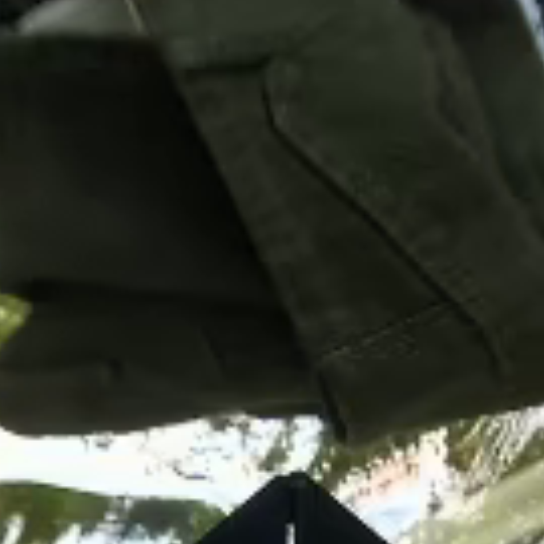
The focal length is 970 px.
the surface at (267, 396) distance from lens	36 cm
the surface at (421, 481) distance from lens	46 cm
the surface at (280, 239) distance from lens	30 cm
the surface at (392, 533) distance from lens	45 cm
the surface at (348, 62) distance from lens	32 cm
